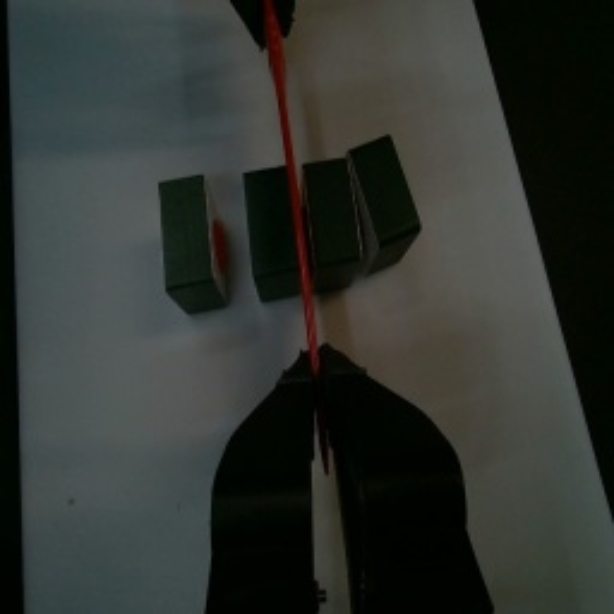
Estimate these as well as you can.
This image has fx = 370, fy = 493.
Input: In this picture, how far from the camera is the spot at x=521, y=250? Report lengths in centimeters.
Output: 19.5cm
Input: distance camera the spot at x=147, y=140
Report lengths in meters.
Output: 0.199m
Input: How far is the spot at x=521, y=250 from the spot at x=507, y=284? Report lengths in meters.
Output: 0.017m
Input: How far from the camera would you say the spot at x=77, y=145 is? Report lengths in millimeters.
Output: 198mm
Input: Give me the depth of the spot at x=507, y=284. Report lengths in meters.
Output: 0.192m
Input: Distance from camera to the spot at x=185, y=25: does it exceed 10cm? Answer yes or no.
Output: yes
